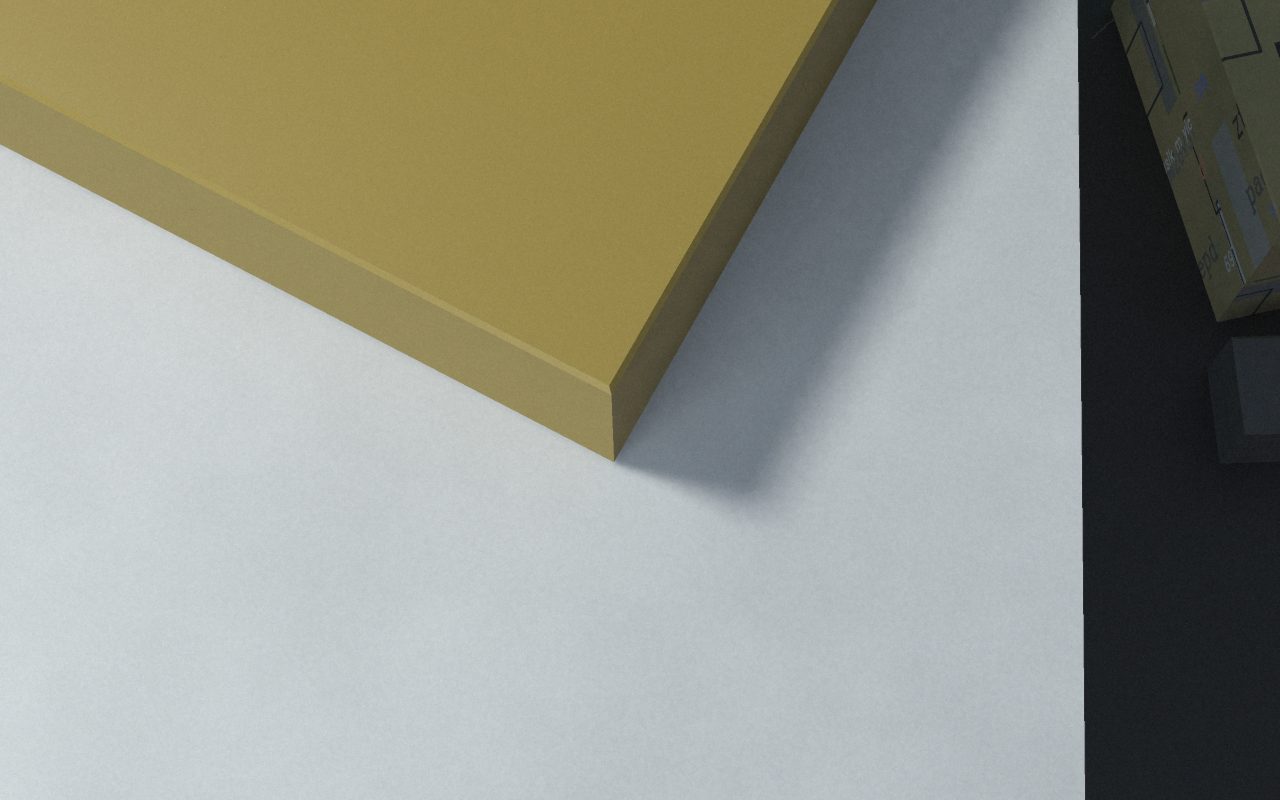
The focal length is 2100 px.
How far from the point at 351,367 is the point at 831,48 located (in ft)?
0.290

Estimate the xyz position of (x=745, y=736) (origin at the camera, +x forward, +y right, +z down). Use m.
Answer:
(0.304, 0.015, 0.049)

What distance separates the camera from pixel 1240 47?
0.690 metres

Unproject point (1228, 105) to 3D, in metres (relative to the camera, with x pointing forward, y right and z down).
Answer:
(0.692, 0.194, -0.097)

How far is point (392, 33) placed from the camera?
11.96 inches

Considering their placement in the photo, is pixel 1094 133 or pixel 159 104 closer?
pixel 159 104

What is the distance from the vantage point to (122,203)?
32.7 cm

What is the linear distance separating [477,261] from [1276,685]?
1.604ft

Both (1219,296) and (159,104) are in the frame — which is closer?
(159,104)

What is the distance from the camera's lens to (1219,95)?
69.8cm

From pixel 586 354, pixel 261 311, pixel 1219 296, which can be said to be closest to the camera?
pixel 586 354

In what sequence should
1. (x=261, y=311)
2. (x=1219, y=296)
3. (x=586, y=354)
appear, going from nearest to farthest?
(x=586, y=354), (x=261, y=311), (x=1219, y=296)

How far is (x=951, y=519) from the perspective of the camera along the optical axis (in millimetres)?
314

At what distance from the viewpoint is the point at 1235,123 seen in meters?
0.689

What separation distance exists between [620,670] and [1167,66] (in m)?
0.498

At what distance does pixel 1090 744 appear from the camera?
27.47 inches

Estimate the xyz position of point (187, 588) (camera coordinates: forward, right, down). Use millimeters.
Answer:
(311, -67, 28)

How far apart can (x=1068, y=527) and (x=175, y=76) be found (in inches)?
5.78

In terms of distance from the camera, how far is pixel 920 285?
0.326 m

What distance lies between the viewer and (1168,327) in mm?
746

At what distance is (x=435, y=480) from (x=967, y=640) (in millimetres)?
83

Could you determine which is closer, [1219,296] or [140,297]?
[140,297]

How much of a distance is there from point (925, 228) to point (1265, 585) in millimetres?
431
